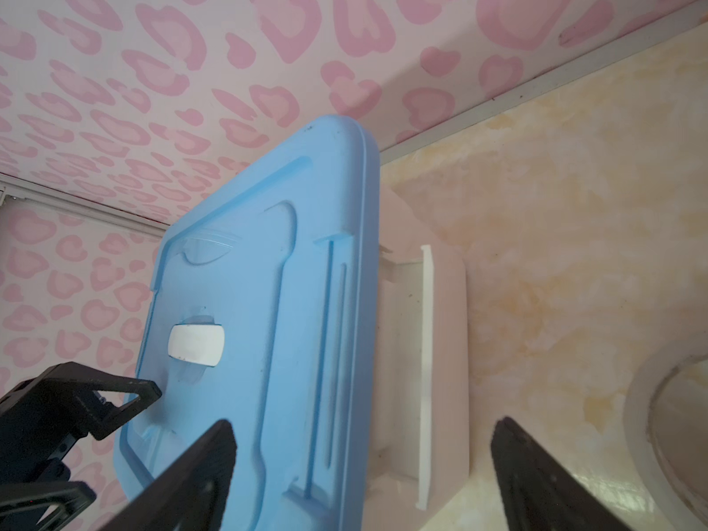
Please report the distance between the lens and the surface at (590,449). (in inches) Format: JSON
Answer:
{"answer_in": 7.4}
how far away is the bare table at pixel (582,184) from the surface at (619,425)
(in inches) Format: JSON
Answer:
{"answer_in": 6.2}
How far does the bare table at pixel (582,184) lie from the point of view of this shot? (in inches) Format: JSON
Answer:
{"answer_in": 8.8}
Is the surface at (548,215) or is the surface at (648,205) the farther one from the camera? Format: JSON
Answer:
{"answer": "surface at (548,215)"}
What distance is the surface at (181,34) from the camera at? (in inches) Format: JSON
Answer:
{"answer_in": 11.7}
